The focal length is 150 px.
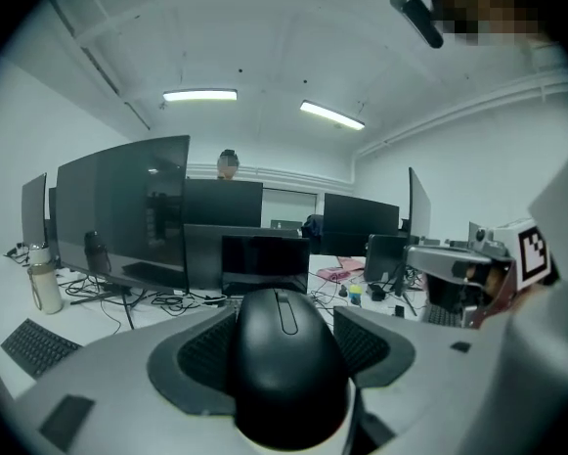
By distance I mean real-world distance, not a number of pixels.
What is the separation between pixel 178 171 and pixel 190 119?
4030 millimetres

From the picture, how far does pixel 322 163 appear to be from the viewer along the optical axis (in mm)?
3356

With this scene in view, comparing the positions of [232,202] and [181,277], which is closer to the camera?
[181,277]

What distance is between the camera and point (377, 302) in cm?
43.9

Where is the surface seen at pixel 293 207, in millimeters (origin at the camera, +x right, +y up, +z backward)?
(249, 500, -3712)

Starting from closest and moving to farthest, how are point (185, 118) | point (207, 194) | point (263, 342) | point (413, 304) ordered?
point (263, 342) → point (413, 304) → point (207, 194) → point (185, 118)

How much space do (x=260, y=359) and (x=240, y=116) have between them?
12.684ft

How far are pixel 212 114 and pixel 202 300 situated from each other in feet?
12.584

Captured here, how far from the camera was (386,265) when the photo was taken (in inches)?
26.27

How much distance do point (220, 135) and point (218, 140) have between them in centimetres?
12.9

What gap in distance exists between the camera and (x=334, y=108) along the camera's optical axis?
239.2cm

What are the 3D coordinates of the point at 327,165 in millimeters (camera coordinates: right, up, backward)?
(1073, 1515, -3384)

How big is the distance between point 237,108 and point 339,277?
3565 millimetres

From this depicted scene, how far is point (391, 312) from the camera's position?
37.7 cm

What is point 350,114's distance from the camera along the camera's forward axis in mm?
2474

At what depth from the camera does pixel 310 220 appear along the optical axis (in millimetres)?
2160

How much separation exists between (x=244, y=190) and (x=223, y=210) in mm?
143

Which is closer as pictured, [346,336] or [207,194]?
[346,336]

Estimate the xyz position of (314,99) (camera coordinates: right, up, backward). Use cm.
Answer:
(57.0, 242.9, -225.9)

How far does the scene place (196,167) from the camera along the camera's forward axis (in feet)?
8.993

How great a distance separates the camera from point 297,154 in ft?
10.609

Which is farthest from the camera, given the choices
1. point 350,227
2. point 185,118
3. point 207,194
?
point 185,118
